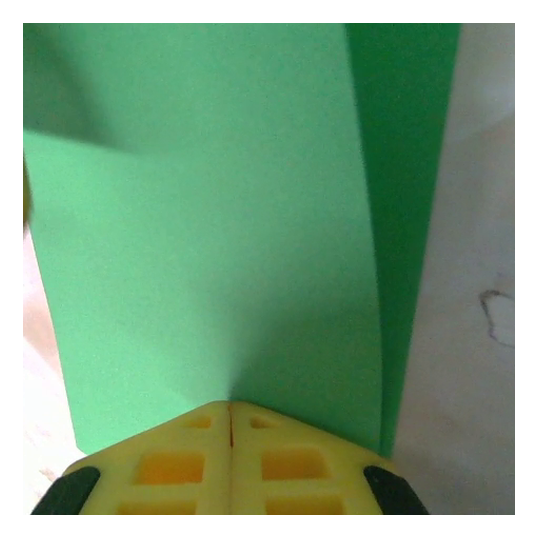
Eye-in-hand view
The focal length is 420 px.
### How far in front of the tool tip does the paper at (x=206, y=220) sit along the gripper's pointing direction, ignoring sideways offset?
0.7 centimeters

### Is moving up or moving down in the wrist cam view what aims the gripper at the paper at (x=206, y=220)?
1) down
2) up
2) up

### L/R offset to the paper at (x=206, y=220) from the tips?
left by 0.5 centimeters

